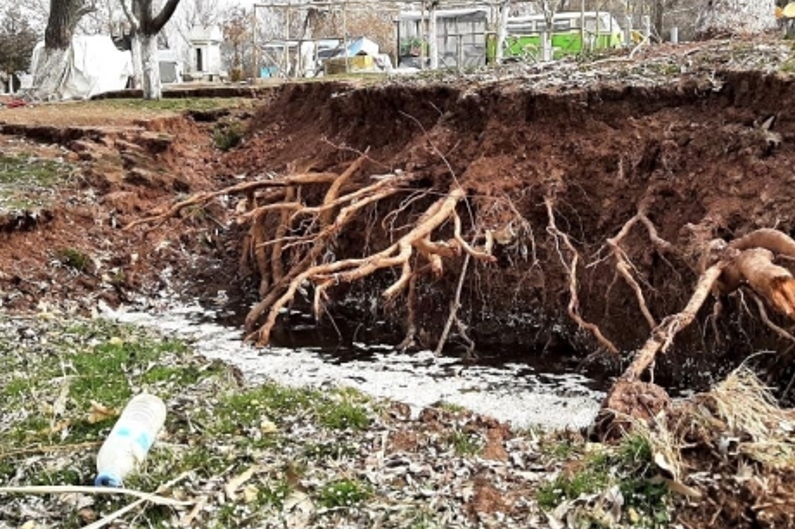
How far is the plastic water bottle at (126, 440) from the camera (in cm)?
357.4
